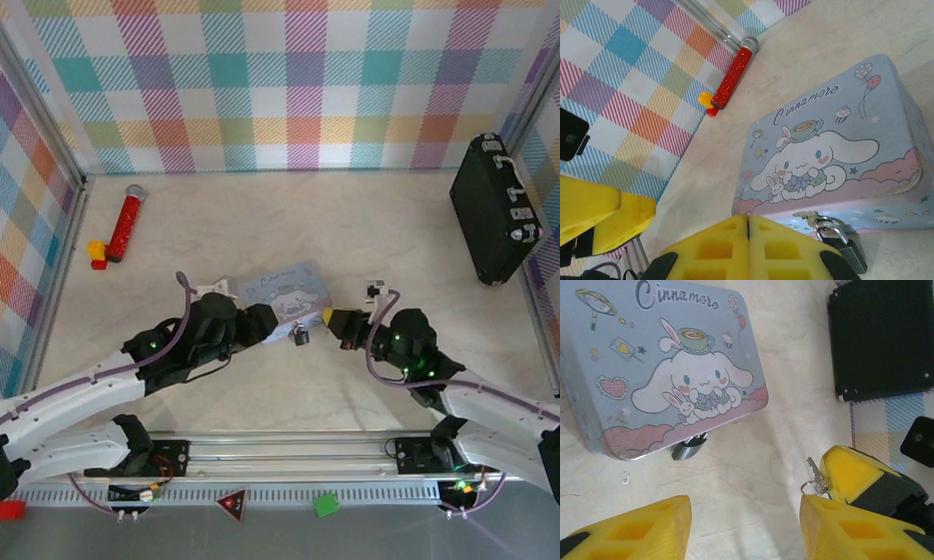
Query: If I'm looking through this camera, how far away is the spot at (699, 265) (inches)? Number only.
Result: 2.3
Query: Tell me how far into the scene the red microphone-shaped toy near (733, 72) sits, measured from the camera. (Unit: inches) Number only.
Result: 24.9
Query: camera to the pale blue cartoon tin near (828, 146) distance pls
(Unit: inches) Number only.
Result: 7.3
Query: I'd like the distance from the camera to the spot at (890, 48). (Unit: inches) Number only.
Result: 11.4
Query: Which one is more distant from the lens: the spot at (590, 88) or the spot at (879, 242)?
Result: spot at (590, 88)
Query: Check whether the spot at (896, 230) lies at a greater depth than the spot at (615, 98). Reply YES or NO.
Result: NO
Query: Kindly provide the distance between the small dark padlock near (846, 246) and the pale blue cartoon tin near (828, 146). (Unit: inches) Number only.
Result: 3.2
